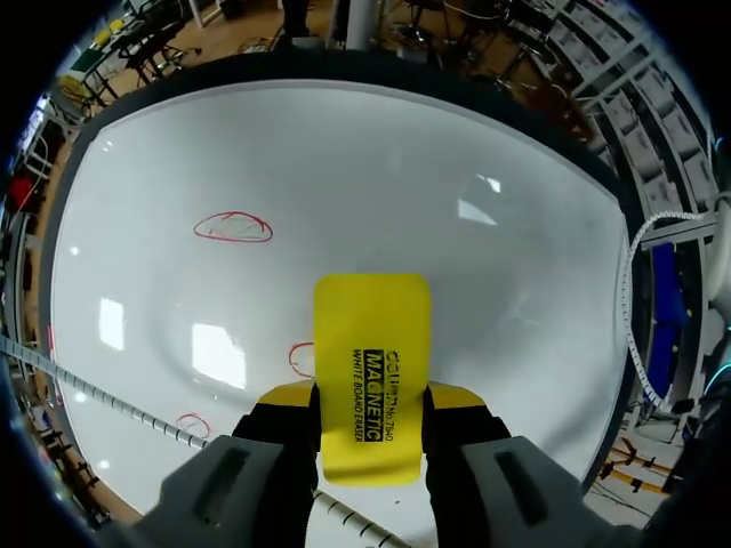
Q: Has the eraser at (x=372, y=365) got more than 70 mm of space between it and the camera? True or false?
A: True
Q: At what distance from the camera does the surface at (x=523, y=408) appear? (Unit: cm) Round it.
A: 16 cm
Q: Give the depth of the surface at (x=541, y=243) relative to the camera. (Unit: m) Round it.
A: 0.18 m
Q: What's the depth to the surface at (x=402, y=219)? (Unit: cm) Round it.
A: 16 cm
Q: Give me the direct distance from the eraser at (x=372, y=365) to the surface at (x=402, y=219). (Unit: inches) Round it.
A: 4 in
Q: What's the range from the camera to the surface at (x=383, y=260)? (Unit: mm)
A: 158 mm
